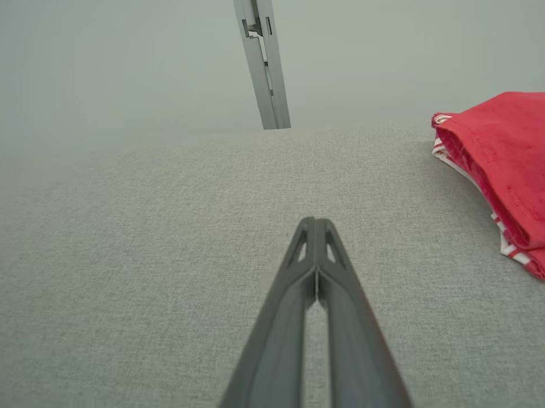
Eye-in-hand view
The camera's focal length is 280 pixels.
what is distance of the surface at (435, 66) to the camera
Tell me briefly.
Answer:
From the viewpoint of this photo, the surface at (435, 66) is 595 mm away.
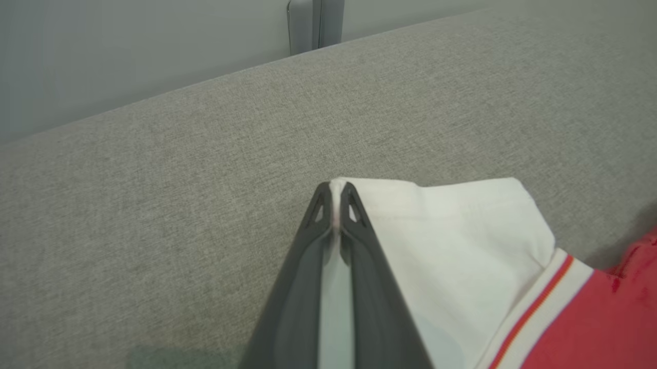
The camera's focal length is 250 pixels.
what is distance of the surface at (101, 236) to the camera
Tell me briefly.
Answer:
From the viewpoint of this photo, the surface at (101, 236) is 119 mm away.
